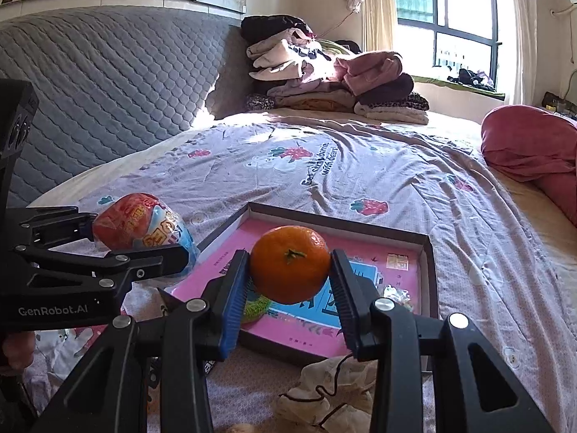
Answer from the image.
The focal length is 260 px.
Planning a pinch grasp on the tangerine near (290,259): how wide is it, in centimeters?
Approximately 3.7cm.

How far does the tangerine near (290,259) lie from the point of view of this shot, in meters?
Depth: 0.106m.

